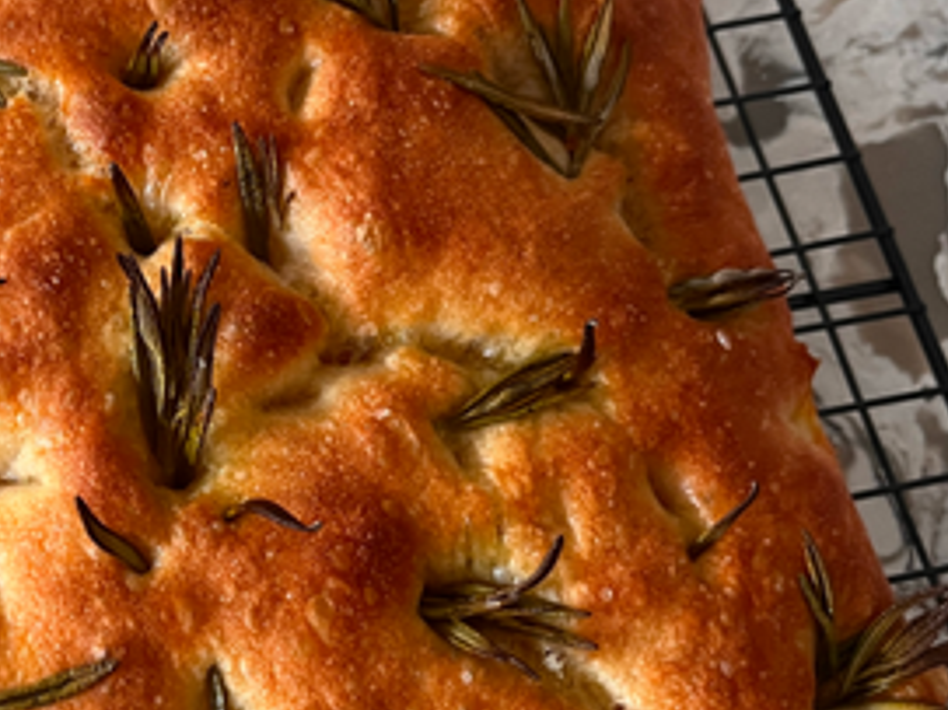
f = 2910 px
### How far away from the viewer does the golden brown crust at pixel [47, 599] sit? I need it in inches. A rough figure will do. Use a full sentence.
From where the picture was taken, the golden brown crust at pixel [47, 599] is about 19 in away.

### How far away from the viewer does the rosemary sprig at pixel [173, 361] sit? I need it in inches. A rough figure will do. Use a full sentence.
From where the picture was taken, the rosemary sprig at pixel [173, 361] is about 19 in away.

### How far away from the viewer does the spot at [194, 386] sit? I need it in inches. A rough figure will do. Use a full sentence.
From where the picture was taken, the spot at [194, 386] is about 19 in away.

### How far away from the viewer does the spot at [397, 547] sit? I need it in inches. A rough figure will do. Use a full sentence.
From where the picture was taken, the spot at [397, 547] is about 19 in away.

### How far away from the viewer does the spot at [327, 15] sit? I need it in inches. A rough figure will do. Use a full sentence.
From where the picture was taken, the spot at [327, 15] is about 20 in away.

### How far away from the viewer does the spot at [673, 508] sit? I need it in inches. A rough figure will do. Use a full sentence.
From where the picture was taken, the spot at [673, 508] is about 19 in away.

